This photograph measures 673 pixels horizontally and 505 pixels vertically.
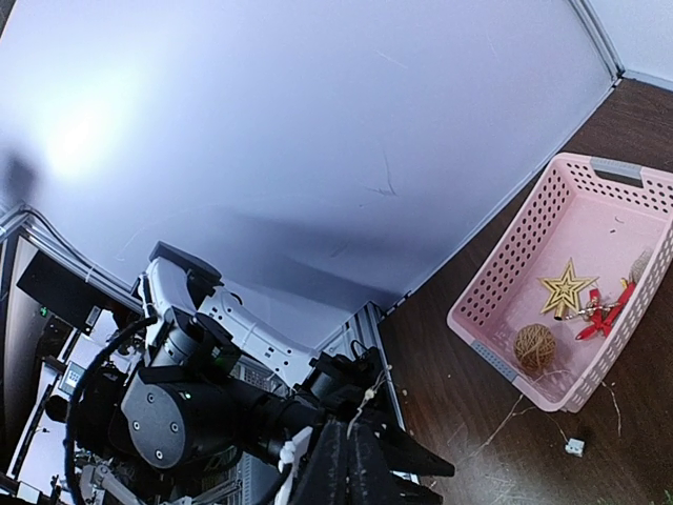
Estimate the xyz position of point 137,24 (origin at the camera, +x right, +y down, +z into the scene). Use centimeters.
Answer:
(-31.2, -34.4, 40.8)

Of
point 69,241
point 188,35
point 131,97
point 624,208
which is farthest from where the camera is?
point 69,241

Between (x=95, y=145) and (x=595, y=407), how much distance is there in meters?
0.820

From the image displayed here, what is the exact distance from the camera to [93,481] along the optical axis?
655 millimetres

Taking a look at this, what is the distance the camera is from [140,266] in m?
0.643

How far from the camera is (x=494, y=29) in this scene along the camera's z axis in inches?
18.87

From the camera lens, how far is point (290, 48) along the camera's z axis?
18.68 inches

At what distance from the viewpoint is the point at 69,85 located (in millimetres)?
432

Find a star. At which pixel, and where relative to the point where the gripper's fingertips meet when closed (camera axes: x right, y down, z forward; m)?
(565, 287), offset (0.297, -0.004, 0.320)

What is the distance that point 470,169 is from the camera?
0.615m

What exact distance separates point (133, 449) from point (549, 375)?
168.6 cm

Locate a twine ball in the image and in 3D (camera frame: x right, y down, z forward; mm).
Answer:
(535,343), at (226, 109, 364)

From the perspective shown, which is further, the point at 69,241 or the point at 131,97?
the point at 69,241

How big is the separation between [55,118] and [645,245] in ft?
3.015

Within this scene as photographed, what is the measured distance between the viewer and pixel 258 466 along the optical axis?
0.720 meters

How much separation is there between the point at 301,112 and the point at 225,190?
186 millimetres

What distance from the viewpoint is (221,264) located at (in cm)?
66.5

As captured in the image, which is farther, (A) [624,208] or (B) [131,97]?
(B) [131,97]

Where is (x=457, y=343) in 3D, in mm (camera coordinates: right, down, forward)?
(179, 144, 519)
